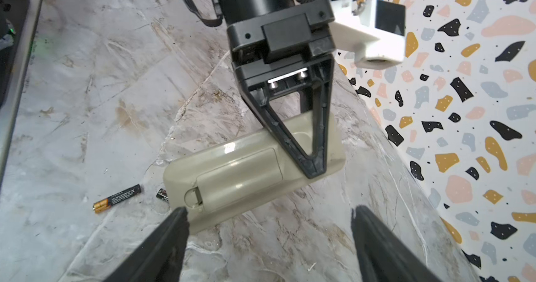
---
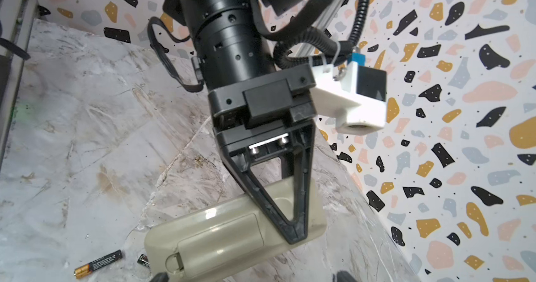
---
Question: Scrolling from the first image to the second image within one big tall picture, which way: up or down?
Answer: Up

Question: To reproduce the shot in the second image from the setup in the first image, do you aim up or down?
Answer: Up

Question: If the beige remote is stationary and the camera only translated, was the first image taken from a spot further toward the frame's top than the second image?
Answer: No

